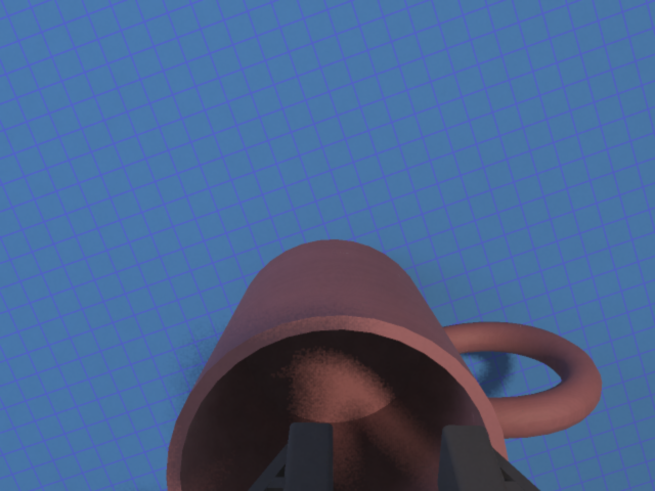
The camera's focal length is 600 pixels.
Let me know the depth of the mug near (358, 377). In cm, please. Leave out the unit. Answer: 23.0
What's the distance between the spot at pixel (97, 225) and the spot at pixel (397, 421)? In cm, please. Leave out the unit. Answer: 13.0
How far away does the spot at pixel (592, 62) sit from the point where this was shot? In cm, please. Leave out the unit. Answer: 21.5
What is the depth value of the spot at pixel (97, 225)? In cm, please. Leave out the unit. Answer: 22.4
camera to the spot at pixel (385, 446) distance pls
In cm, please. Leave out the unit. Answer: 20.4
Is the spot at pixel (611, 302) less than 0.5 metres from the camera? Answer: Yes.
